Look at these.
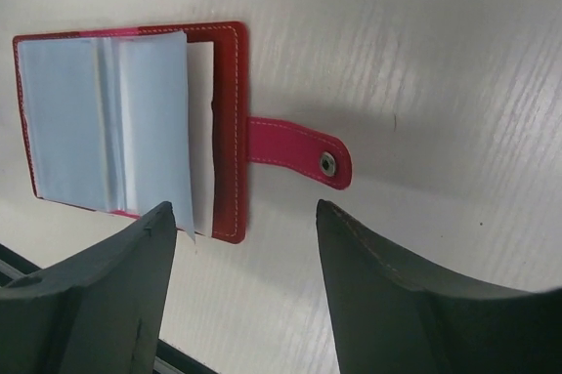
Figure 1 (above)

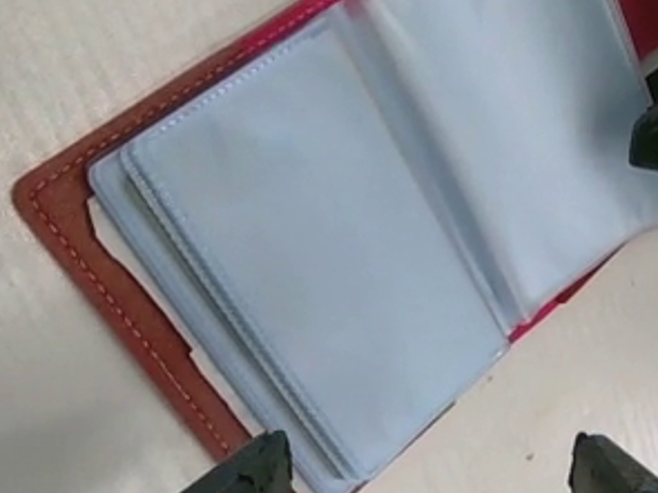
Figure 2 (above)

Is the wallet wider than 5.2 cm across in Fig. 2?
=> Yes
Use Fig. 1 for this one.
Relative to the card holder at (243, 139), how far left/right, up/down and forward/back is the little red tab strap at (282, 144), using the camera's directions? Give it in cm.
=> right by 1.7, down by 0.3, back by 0.9
